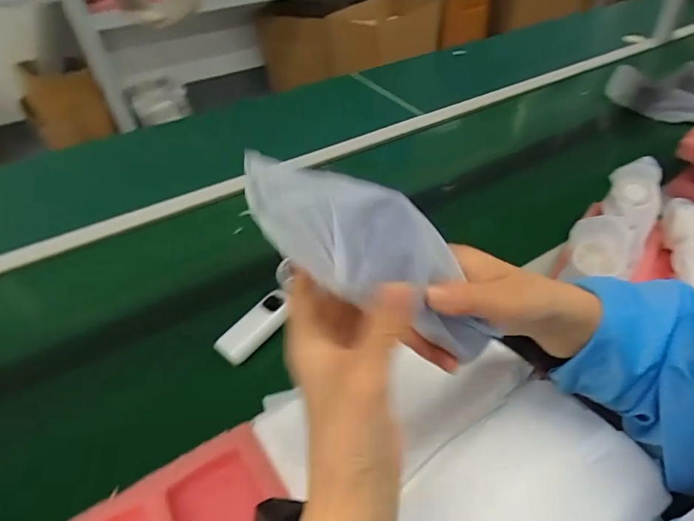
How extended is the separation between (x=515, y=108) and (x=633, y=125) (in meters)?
0.241

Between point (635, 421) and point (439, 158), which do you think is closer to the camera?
point (635, 421)

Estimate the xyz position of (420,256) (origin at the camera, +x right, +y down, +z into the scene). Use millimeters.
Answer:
(42, -2, 246)

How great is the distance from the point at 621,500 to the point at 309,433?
0.285m

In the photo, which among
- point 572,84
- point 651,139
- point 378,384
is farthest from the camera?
point 572,84

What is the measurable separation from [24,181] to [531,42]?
49.00 inches

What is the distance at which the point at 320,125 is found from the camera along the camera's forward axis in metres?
1.089

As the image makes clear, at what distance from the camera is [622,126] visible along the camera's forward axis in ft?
2.862

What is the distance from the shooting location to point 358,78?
1.072 metres

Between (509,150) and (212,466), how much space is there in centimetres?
79.5

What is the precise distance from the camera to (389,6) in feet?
6.972

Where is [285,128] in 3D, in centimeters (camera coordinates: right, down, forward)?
(-14.5, -31.7, 107.3)

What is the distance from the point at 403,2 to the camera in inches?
85.24

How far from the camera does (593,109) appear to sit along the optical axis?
2.992ft

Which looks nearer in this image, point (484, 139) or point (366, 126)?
point (484, 139)

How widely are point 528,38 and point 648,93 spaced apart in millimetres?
476

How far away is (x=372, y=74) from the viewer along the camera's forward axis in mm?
1093

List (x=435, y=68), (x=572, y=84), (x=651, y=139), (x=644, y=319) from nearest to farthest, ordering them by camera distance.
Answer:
(x=644, y=319) → (x=651, y=139) → (x=572, y=84) → (x=435, y=68)

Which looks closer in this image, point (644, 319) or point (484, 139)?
point (644, 319)

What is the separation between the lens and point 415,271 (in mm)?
243

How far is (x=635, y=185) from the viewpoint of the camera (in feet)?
1.847

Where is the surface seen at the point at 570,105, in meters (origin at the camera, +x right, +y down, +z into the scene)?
(0.493, -0.342, 0.933)

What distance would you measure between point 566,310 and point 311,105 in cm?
88.3
